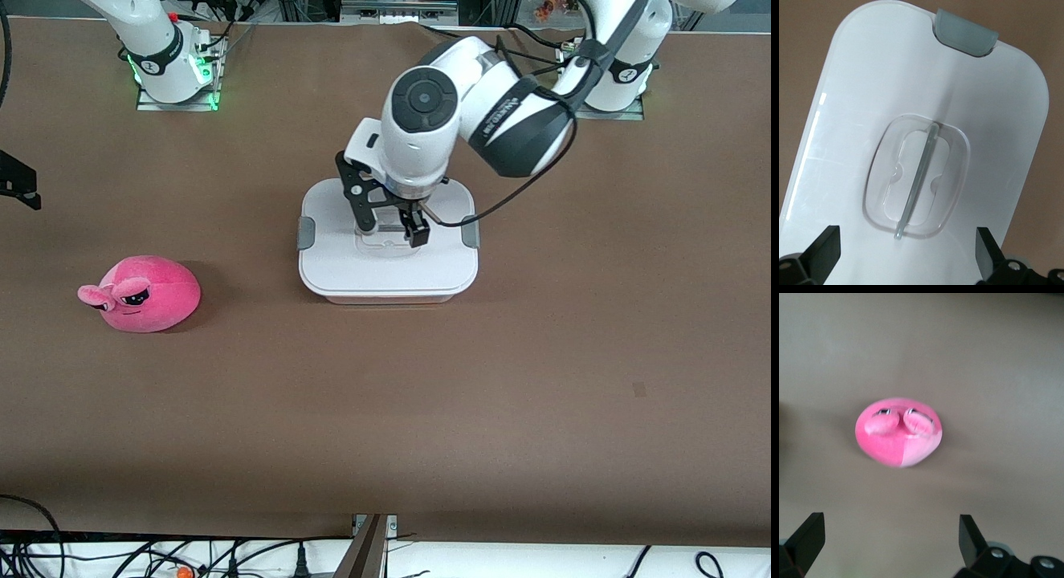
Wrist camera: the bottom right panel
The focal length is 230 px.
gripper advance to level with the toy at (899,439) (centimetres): 25.7
